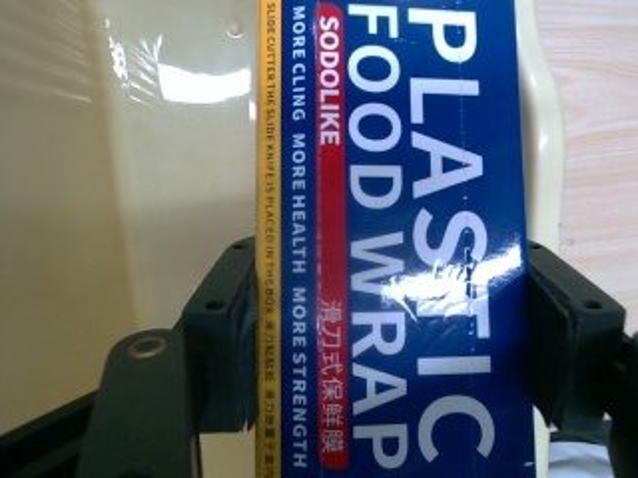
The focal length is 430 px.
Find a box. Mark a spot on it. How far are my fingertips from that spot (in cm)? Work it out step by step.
Where the fingertips would meet: at (378, 263), depth ~ 11.2 cm
Box: at (395, 230), depth ~ 8.3 cm
Forward = object depth - fingertip depth = 8.3 - 11.2 = -2.9 cm
Right of the fingertips ~ 0.1 cm
Down from the fingertips ~ -0.8 cm
Distance = sqrt(forward**2 + right**2 + down**2) = sqrt((-2.9)**2 + 0.1**2 + (-0.8)**2) = 3.0 cm
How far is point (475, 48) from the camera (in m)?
0.087
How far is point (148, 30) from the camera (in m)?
0.216
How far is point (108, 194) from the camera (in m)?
0.216
